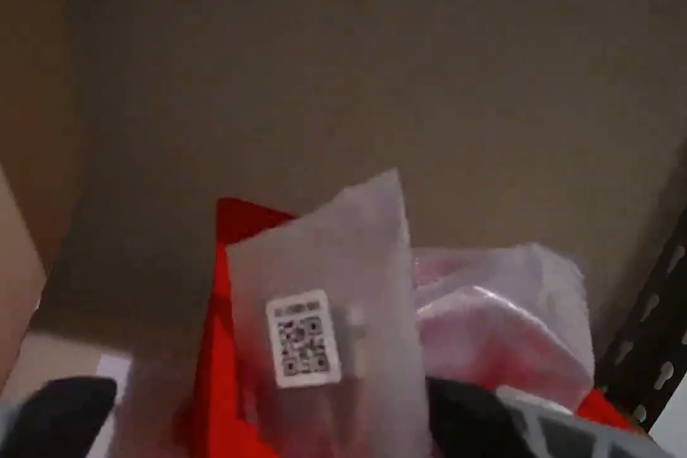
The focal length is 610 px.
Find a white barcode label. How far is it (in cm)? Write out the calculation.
Position in the image: (298, 321)
Edges: (297, 295), (310, 385)
Span in the image = √((310 − 297)² + (385 − 295)²) = 91 px
True span ≈ 1.6 cm
Depth = focal length × true span / span in the image = 610 × 1.6 / 91 = 10.7 cm
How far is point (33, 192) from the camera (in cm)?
18.9
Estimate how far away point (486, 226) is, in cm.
38.5
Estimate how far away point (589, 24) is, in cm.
34.2
